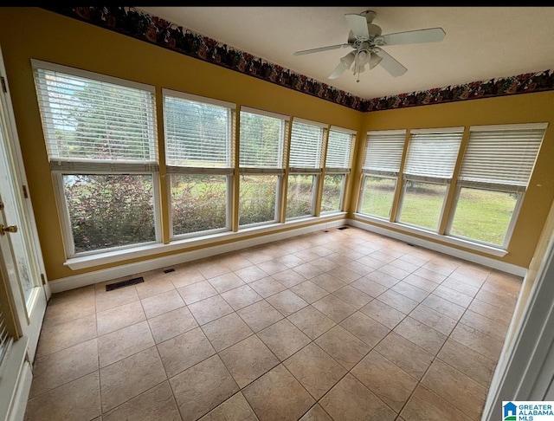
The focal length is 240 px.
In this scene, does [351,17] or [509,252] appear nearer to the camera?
[351,17]

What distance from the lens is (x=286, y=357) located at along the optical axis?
5.83ft

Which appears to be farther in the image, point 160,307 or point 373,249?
point 373,249

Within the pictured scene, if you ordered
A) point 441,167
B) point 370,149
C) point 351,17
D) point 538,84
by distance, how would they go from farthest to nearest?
point 370,149
point 441,167
point 538,84
point 351,17

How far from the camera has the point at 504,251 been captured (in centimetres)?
334

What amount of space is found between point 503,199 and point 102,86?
199 inches

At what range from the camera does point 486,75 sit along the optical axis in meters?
3.10

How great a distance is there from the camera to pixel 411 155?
164 inches

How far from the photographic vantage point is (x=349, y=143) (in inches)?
190

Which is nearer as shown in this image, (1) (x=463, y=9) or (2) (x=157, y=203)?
(1) (x=463, y=9)

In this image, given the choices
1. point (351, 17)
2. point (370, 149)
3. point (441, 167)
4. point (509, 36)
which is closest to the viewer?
point (351, 17)

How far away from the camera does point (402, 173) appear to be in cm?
429

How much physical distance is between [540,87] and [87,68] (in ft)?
16.5

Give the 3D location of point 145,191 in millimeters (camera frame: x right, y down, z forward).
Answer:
(-1491, -212, 2691)

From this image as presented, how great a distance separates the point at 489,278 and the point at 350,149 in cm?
306

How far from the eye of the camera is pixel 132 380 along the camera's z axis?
156 cm

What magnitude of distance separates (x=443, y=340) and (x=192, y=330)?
214 cm

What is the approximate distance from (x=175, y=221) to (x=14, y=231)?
1533mm

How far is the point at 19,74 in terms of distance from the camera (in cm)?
190

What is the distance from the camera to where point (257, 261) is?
324cm

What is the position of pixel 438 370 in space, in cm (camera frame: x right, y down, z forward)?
(120, 118, 176)

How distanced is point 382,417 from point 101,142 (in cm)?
315

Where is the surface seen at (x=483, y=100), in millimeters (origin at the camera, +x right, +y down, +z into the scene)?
(2897, -1549, 3322)
